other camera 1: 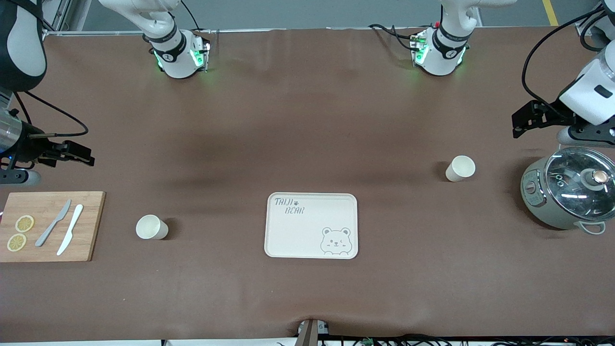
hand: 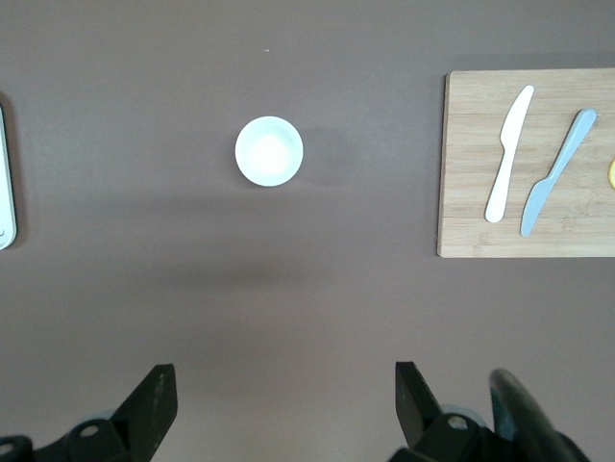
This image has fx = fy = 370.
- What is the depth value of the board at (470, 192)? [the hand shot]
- 486 millimetres
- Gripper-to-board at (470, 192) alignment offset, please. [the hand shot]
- right 224 millimetres, up 75 millimetres
